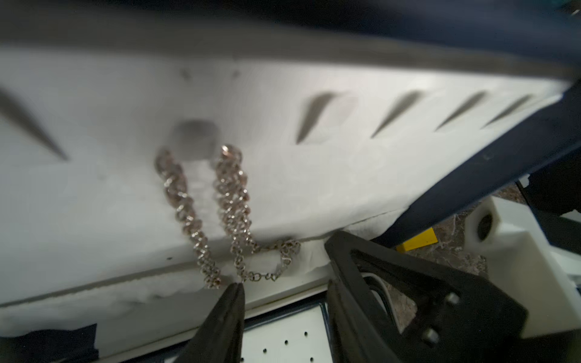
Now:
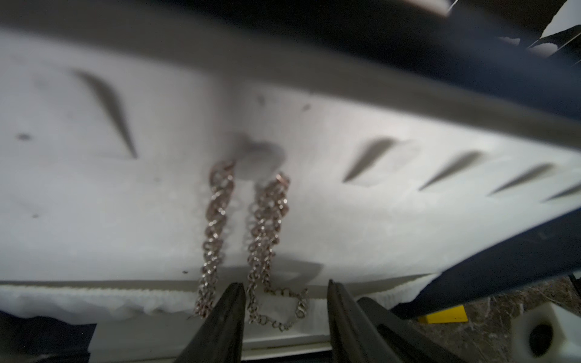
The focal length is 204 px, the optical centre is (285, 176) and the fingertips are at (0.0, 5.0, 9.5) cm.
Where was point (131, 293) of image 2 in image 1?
[120, 287]
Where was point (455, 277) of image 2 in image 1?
[422, 205]
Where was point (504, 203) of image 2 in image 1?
[450, 135]
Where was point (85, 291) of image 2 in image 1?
[71, 296]
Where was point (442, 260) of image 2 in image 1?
[408, 195]
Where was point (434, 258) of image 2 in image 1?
[400, 195]
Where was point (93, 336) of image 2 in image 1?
[96, 334]
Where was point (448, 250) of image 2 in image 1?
[411, 185]
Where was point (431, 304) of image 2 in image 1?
[405, 232]
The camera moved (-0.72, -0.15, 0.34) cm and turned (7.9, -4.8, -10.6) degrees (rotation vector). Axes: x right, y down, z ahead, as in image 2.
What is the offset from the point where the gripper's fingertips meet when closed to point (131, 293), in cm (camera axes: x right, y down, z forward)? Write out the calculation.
In image 1: (120, 287)
Lens distortion: small, but non-square pixels can throw off triangulation
Depth by eye ≈ 9.6 cm
Right of the camera ≈ -7.2 cm
Down from the camera ≈ 5.2 cm
From the fingertips = (right, down, depth) - fingertips = (-7.2, 5.2, 9.6) - (0.0, 5.0, 9.5) = (-7.2, 0.2, 0.1) cm
Would the fingertips close on that exact spot? no
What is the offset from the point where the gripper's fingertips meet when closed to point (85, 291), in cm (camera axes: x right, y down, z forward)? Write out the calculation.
In image 1: (71, 296)
Lens distortion: small, but non-square pixels can throw off triangulation
Depth by eye ≈ 9.1 cm
Right of the camera ≈ -8.9 cm
Down from the camera ≈ 4.8 cm
From the fingertips = (right, down, depth) - fingertips = (-8.9, 4.8, 9.1) - (0.0, 5.0, 9.5) = (-8.9, -0.2, -0.4) cm
Would the fingertips close on that exact spot? no
